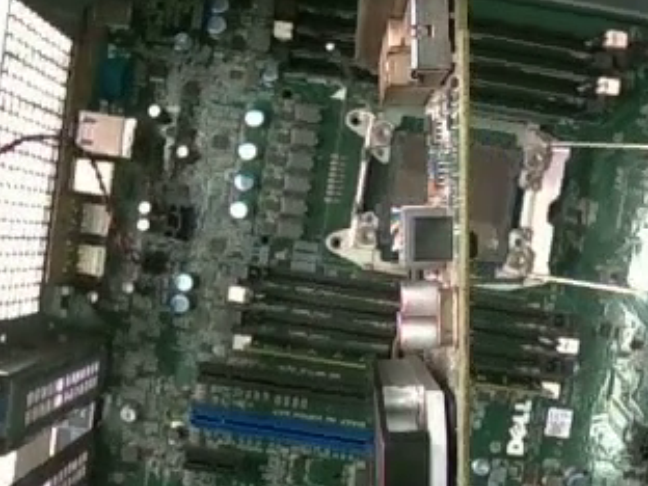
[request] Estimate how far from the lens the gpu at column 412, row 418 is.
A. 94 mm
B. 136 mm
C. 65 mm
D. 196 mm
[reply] B.
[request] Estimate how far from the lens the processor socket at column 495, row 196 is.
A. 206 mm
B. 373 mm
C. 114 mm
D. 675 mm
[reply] B.
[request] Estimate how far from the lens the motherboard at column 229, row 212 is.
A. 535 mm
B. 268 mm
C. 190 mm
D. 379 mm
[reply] D.
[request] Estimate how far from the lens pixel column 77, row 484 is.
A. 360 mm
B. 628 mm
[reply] A.
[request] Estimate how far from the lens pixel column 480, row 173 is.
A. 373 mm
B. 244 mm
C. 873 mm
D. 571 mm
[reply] A.
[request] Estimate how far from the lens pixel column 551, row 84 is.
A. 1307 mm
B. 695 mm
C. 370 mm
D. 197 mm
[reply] C.
